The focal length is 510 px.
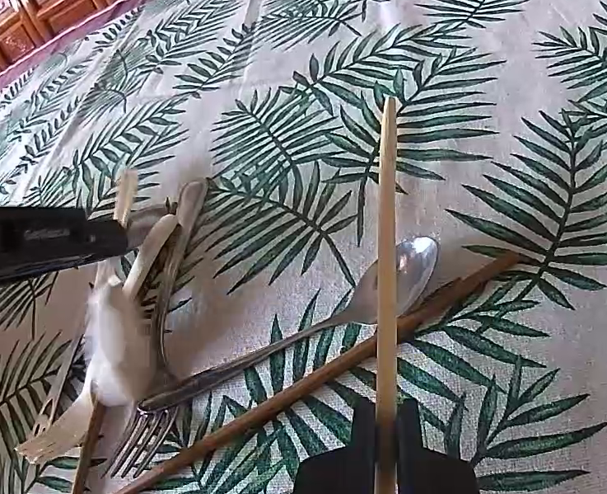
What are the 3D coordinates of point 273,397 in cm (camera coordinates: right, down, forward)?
(-1.2, 5.7, 18.7)

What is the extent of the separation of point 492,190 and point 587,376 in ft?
0.311

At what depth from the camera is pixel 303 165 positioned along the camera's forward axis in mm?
269

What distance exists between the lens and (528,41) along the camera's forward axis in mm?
270

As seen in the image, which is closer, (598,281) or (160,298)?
(598,281)

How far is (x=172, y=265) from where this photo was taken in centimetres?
26.2

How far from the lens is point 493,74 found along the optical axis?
0.261 metres

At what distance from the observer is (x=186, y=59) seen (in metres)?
0.426

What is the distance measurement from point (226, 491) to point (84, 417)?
9.3 centimetres

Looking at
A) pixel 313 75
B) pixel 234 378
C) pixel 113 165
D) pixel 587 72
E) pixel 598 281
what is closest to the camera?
pixel 598 281

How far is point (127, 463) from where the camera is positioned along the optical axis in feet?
0.655

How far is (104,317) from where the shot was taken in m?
0.214

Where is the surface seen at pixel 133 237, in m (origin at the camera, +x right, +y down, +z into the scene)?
(-0.101, -0.007, 0.290)

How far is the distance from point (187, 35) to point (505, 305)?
1.378 feet

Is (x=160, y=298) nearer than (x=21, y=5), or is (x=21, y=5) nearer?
(x=160, y=298)

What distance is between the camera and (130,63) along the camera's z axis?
487 mm

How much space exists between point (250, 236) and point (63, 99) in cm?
39.9
